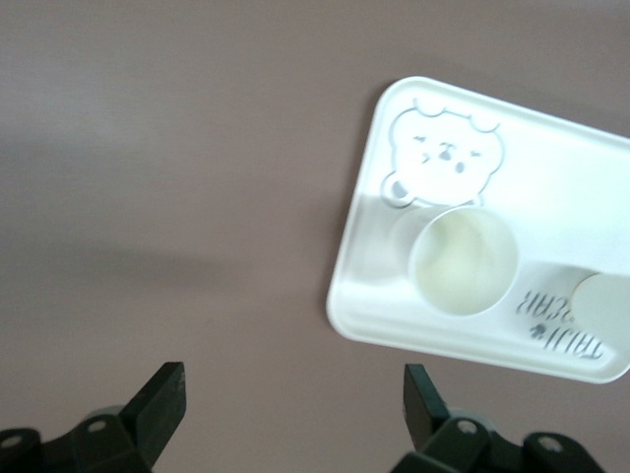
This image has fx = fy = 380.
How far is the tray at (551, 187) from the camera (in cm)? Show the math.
True size ≈ 22.5 cm
Edge pixels: (473, 360), (519, 106)
Size in pixels = √((519 − 473)² + (360 − 106)²) = 258 px
Distance from the camera = focal length × true size / size in pixels = 380 × 22.5 / 258 = 33.1 cm
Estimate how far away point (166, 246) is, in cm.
30.9
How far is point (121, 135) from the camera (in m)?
0.29
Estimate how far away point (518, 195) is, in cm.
33.2
